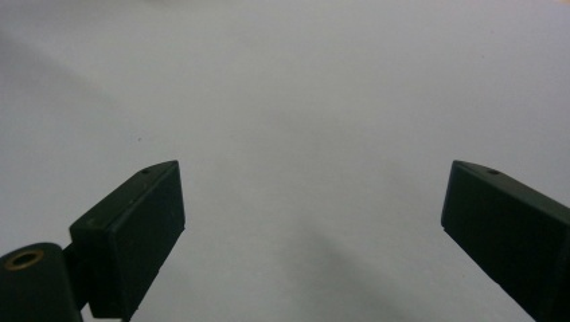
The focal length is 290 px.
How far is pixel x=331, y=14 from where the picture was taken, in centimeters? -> The depth is 26 centimeters.
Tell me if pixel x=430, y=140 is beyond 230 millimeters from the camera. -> no
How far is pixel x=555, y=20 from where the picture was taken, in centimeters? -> About 26 centimeters.
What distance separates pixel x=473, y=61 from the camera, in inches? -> 9 inches.
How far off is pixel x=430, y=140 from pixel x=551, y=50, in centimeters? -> About 15 centimeters apart.
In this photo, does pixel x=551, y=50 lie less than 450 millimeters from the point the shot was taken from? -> yes
